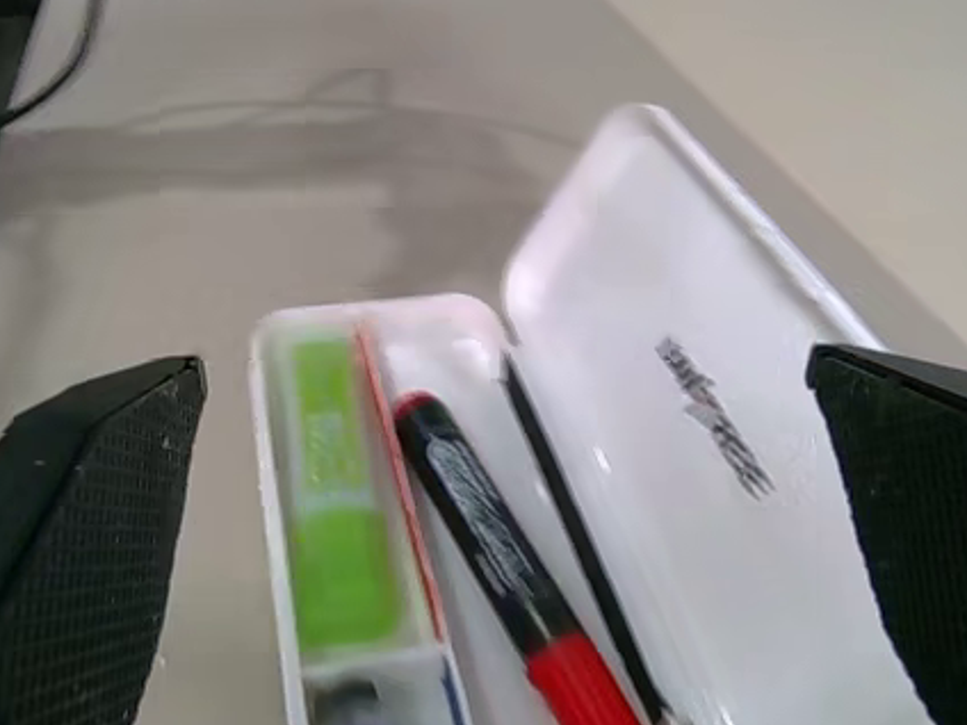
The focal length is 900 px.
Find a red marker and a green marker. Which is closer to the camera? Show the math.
Red marker: at (571, 675), depth ≈ 22.5 cm
Green marker: at (347, 603), depth ≈ 24.7 cm
Compare the depths: 22.5 < 24.7
Closer: red marker
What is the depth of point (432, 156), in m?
0.444
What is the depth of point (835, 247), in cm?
40.7
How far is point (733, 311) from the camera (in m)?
0.234
